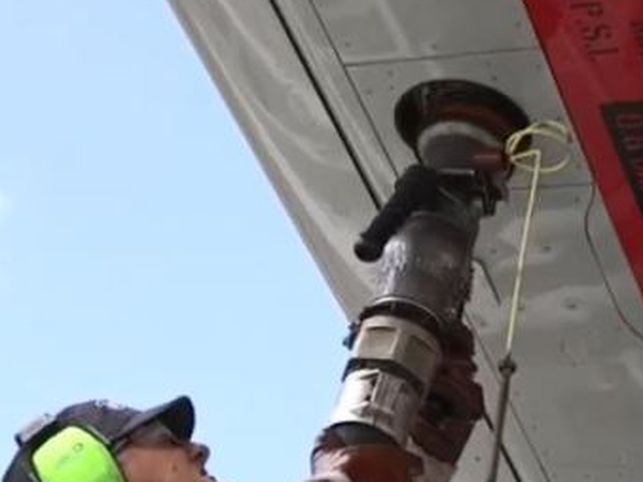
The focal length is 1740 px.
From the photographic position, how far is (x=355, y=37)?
2832mm

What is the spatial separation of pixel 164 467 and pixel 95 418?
5.8 inches

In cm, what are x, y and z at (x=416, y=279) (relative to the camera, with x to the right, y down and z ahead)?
(15, 6, 269)

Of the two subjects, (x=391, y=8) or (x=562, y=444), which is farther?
(x=562, y=444)

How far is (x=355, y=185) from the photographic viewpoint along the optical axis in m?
3.11

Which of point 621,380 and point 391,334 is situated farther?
point 621,380

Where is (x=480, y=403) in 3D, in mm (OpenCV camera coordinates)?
(258, 263, 2806)

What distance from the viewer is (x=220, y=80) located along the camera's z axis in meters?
3.04

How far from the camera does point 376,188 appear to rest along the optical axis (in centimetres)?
308

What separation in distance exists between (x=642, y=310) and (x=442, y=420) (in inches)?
19.0

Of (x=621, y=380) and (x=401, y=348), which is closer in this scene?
(x=401, y=348)

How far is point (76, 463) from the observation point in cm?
275

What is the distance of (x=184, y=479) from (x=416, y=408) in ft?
1.78

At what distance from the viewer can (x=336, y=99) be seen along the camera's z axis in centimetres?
295

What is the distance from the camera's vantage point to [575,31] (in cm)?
266

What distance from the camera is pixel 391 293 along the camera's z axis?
2669 millimetres

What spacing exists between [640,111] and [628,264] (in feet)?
1.12

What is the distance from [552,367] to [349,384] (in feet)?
2.58

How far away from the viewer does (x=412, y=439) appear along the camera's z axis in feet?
8.97

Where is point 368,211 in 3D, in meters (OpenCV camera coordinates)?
(0.09, -0.05, 3.14)

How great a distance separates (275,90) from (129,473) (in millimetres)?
693
